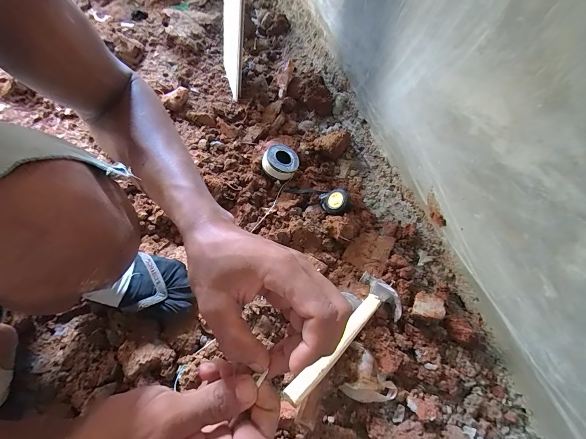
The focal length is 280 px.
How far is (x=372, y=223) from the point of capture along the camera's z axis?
64.3 cm

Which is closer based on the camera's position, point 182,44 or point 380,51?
point 380,51

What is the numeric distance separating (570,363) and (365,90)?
658 millimetres

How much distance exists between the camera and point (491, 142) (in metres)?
0.409

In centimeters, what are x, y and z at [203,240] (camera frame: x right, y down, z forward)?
(-7.1, 1.7, 22.0)

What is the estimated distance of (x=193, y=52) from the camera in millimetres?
935

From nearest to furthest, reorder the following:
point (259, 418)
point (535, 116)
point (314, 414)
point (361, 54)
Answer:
1. point (259, 418)
2. point (535, 116)
3. point (314, 414)
4. point (361, 54)

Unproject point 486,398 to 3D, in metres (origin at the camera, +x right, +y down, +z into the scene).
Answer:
(0.328, 0.303, 0.472)

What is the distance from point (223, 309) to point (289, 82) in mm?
830

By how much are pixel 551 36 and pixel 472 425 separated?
0.563 metres

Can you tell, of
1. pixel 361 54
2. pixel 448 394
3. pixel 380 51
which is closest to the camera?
pixel 448 394

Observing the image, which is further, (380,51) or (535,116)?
(380,51)

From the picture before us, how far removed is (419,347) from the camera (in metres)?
0.503

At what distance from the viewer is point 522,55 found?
13.53 inches

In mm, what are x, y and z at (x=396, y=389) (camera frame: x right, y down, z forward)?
(183, 302, 492)

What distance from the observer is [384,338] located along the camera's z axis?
1.667ft

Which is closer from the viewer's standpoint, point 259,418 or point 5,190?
point 5,190

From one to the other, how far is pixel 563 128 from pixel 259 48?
0.927 m

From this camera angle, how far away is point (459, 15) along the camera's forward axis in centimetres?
42.1

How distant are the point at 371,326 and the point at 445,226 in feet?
0.796

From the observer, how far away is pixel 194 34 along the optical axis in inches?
37.89

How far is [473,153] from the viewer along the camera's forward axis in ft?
1.447

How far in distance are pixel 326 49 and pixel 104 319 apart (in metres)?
0.910
